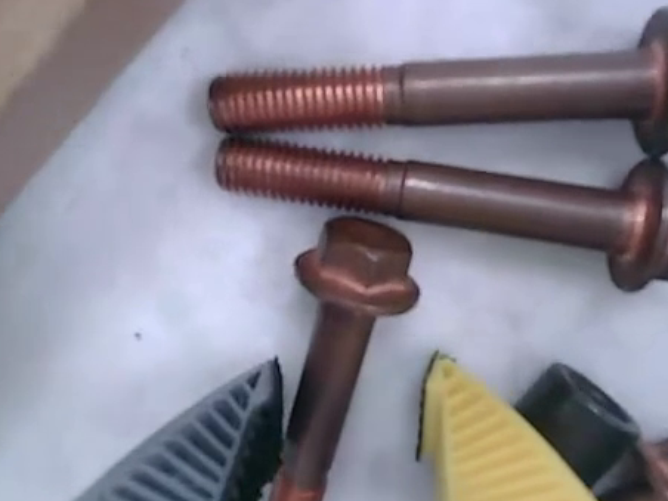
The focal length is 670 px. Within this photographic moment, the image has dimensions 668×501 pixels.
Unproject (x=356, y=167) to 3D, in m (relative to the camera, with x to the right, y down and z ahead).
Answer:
(0.004, -0.013, 0.105)

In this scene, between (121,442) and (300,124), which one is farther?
(121,442)

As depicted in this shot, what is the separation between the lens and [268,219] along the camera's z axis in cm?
11.7

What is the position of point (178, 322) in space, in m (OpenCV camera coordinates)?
(-0.029, 0.013, 0.123)

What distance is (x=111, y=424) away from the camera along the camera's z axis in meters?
0.13

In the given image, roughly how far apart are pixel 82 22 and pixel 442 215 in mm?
59

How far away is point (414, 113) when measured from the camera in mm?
102

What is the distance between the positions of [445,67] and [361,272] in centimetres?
3.4

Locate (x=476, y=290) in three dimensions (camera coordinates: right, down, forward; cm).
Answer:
(2.5, 0.7, 11.9)

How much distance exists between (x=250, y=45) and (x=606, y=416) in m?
0.09

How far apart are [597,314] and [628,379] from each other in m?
0.01

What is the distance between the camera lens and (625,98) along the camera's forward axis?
9.8 centimetres

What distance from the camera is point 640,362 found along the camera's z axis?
0.401 feet

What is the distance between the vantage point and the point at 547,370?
12.1 cm

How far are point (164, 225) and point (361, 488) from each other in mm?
64

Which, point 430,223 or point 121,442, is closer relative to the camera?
point 430,223

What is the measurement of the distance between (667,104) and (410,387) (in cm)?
6.4

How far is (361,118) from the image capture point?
0.10m

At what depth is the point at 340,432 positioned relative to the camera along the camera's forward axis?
122 millimetres

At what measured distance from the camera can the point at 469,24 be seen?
0.11 metres
